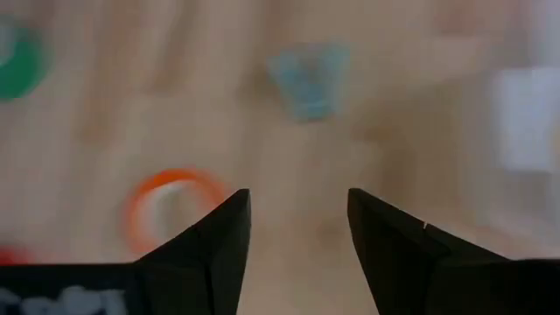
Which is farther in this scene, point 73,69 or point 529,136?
point 73,69

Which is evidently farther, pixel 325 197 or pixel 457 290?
pixel 325 197

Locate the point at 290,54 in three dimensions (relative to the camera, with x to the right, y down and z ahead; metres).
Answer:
(0.009, -0.082, 0.227)

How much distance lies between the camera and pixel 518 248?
0.194 meters

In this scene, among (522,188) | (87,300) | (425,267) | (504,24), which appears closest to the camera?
(87,300)

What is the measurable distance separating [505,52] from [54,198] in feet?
1.196

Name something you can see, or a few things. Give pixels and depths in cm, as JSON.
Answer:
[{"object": "teal claw-shaped staple remover", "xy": [306, 80], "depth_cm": 21.4}, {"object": "orange-red tape roll", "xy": [171, 214], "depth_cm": 20.8}]

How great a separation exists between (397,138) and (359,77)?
0.056 m

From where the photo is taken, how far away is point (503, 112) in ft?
0.691

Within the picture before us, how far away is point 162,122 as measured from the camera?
8.70 inches

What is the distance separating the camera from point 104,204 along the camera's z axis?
8.30 inches

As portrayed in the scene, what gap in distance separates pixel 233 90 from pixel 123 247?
0.141m

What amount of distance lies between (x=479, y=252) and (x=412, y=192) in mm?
152

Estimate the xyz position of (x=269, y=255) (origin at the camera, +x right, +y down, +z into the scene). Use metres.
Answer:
(-0.006, 0.069, 0.200)

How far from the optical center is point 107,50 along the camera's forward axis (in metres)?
0.235

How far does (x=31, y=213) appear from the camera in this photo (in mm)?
212

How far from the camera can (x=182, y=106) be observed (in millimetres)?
223

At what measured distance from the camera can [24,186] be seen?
0.216 meters
